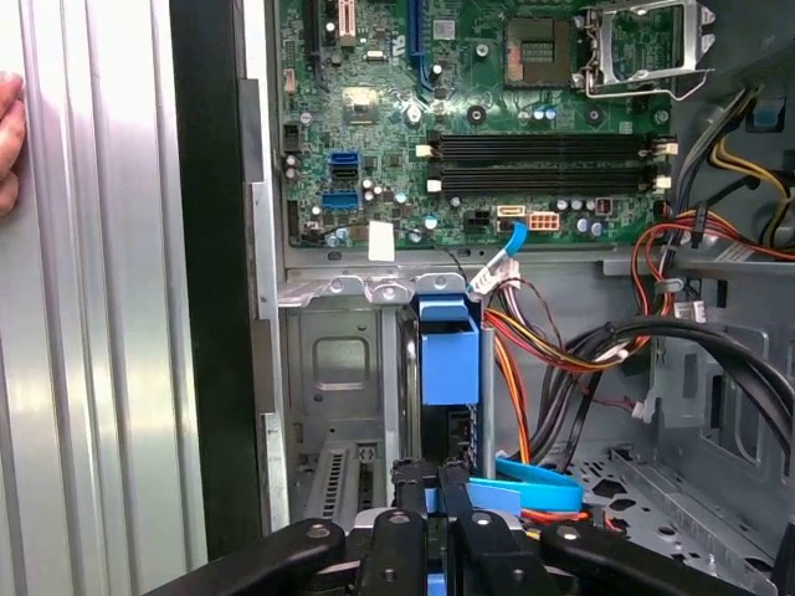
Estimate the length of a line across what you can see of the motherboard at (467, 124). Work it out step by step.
Real span ≈ 24.9 cm
Edge pixels: (282, 124), (667, 124)
Span in pixels = 667 - 282 = 385 px
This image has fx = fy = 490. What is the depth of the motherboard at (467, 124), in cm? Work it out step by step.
Distance = focal length * real span / span in pixels = 490 * 24.9 / 385 = 31.7 cm
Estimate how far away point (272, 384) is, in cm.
16.9
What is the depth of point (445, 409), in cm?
18.8
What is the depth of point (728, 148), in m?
0.334
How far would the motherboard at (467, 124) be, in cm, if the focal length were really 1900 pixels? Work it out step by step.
Distance = focal length * real span / span in pixels = 1900 * 24.9 / 385 = 122.9 cm
